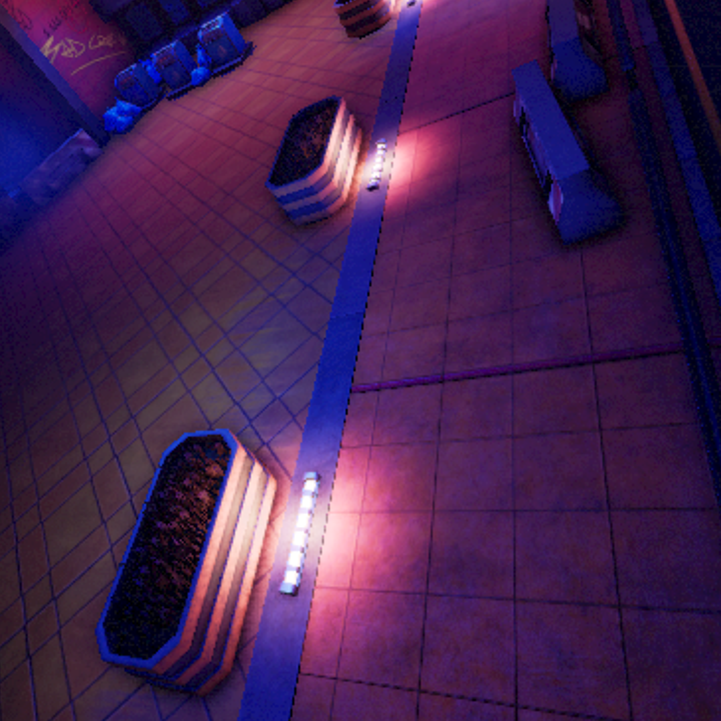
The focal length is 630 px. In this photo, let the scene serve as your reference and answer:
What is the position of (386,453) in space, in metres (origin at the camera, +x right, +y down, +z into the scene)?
(0.20, 0.89, 6.56)

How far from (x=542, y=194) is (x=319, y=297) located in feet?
9.88

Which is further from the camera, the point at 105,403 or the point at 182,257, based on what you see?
the point at 182,257

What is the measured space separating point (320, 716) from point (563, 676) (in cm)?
187

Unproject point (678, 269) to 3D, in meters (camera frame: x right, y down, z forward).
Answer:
(2.17, -0.67, 4.82)

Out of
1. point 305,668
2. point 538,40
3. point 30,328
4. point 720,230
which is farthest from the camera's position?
point 30,328

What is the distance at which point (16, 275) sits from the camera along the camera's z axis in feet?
47.2

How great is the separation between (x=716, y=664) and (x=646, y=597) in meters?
0.50

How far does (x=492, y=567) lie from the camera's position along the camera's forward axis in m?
5.48

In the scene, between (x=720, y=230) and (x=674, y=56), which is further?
(x=674, y=56)

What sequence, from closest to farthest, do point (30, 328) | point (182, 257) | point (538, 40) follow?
point (538, 40) < point (182, 257) < point (30, 328)

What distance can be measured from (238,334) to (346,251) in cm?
193

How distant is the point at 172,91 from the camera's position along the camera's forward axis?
56.4 ft

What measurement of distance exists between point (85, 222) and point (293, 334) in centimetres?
896

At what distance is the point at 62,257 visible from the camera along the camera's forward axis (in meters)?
13.7

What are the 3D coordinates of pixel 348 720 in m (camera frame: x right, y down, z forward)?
(-0.15, 2.73, 5.24)

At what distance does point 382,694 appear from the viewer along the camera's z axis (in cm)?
526

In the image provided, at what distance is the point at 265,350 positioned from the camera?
8341mm

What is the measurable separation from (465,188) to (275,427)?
4.03m

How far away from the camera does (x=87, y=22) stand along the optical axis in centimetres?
1765

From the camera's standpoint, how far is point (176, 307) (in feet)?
32.9

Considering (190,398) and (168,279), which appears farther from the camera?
(168,279)

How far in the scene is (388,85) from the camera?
37.1 ft
